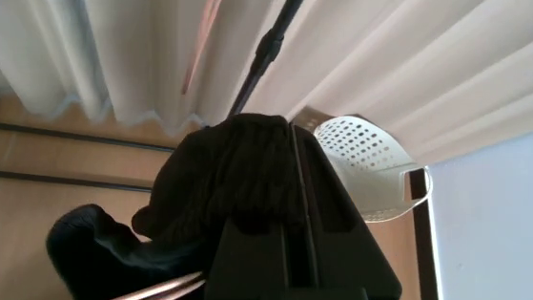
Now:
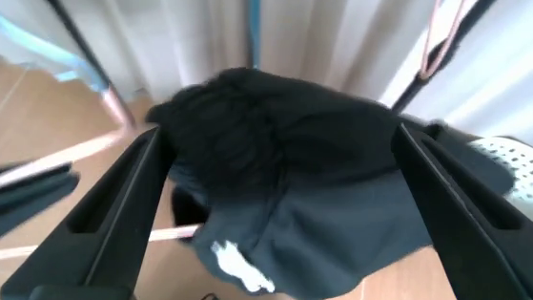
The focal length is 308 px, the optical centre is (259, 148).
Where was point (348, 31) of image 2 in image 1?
[191, 7]
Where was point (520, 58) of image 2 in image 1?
[353, 47]
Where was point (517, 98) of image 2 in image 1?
[357, 82]
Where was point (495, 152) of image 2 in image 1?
[346, 128]
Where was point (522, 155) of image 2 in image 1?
[366, 130]
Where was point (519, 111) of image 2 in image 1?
[360, 93]
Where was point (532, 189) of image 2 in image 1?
[374, 159]
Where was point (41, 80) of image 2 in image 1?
out of view
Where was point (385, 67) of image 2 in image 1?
[238, 49]
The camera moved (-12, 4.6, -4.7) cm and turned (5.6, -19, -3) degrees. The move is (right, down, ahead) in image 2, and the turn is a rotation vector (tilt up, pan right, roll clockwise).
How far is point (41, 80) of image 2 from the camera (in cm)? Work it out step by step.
In image 1: out of view, so can't triangulate
Estimated depth ≈ 147.4 cm
